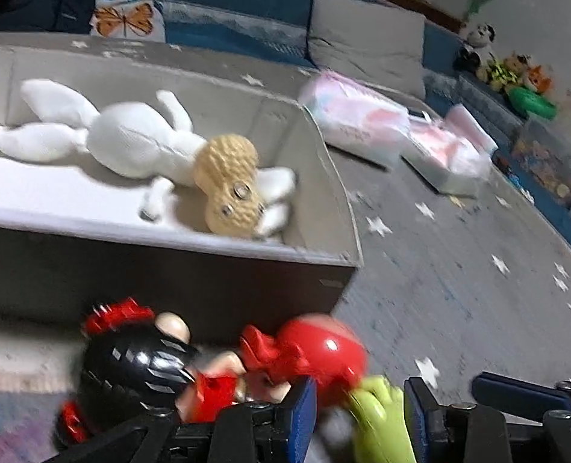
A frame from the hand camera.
Distance of the spot at pixel [455, 162] from the lens?

About 479 mm.

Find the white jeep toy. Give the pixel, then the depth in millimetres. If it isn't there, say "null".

null

Where in the image do you see the open grey box, and how far from the camera (in millimetres)? If it isn't there, say "null".

[261, 250], 199 mm

